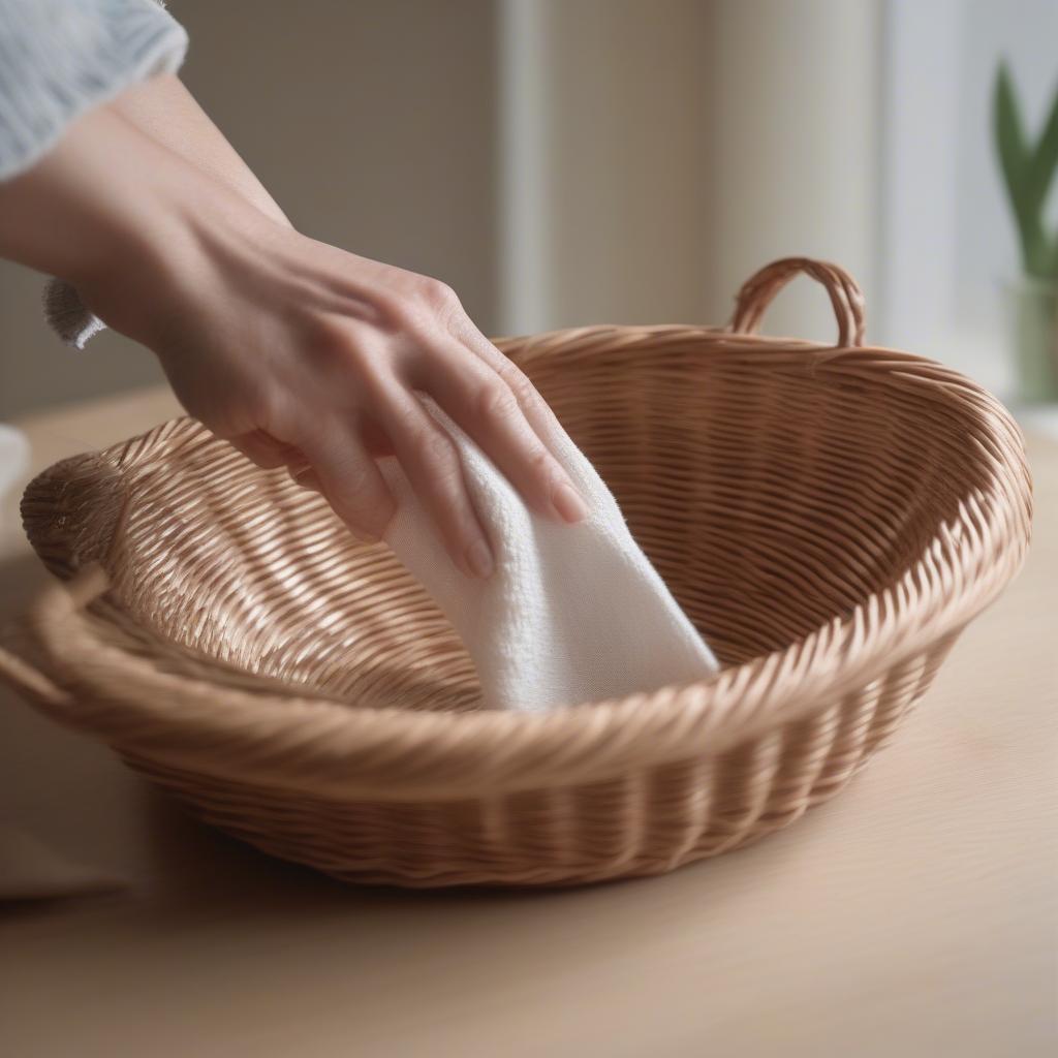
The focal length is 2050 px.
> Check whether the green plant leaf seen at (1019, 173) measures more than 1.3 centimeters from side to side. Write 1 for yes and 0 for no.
1
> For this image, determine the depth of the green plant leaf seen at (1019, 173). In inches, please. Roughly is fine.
Around 53 inches.
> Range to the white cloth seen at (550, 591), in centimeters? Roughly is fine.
Around 73 centimeters.
